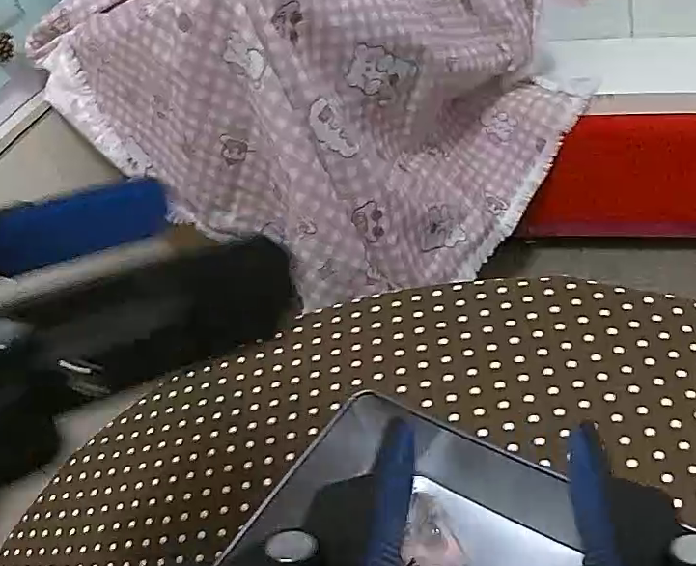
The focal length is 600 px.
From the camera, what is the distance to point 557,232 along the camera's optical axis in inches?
48.25

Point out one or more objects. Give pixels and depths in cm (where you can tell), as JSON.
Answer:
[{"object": "red bench", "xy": [664, 162], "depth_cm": 101.4}, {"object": "shiny metal tray", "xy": [336, 471]}]

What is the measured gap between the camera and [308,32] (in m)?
0.74

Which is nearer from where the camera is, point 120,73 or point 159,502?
point 159,502

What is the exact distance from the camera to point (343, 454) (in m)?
0.20

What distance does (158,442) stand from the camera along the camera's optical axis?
321mm

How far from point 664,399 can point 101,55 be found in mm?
900

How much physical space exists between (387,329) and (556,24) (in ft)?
3.95

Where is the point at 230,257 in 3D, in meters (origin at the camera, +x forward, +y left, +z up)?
(0.091, 0.018, 0.004)

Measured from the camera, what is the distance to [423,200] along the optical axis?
92.2cm

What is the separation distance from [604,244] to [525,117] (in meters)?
0.38

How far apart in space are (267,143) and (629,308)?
592mm

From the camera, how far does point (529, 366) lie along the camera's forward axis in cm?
27.2

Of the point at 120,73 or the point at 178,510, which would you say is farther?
the point at 120,73

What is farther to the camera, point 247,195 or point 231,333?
point 247,195

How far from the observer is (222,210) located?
3.006 ft

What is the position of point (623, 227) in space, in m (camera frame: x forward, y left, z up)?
(1.154, -0.573, 0.120)

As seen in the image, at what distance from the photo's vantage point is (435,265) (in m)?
0.95
